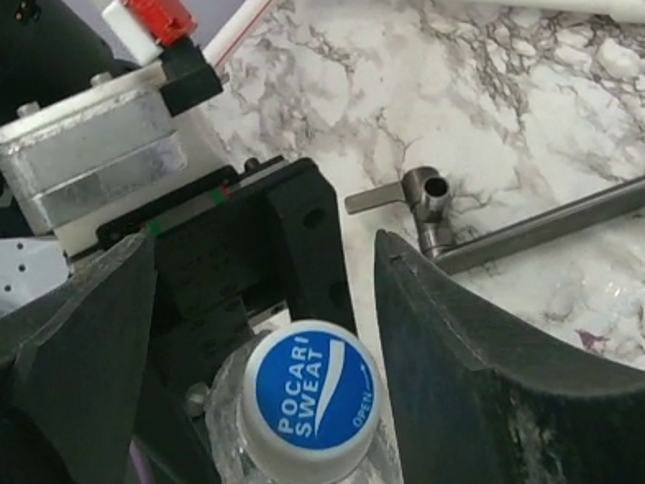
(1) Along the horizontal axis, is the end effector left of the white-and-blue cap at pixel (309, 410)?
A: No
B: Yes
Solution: B
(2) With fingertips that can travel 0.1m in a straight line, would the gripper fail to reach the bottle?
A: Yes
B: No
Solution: B
